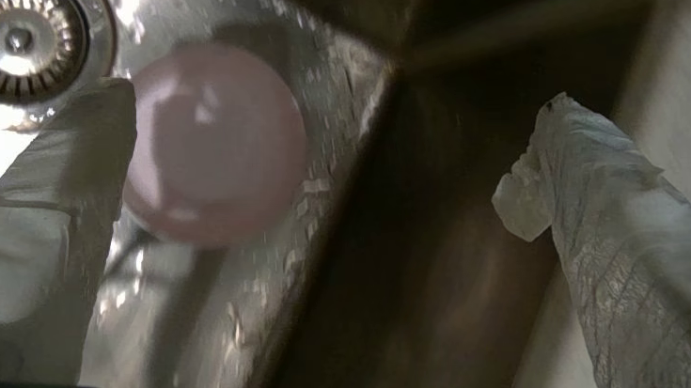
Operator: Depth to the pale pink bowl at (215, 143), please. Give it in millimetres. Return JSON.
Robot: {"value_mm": 395}
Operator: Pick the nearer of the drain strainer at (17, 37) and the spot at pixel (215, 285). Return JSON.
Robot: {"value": "drain strainer at (17, 37)"}
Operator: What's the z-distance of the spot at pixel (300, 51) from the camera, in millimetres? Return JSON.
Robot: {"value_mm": 420}
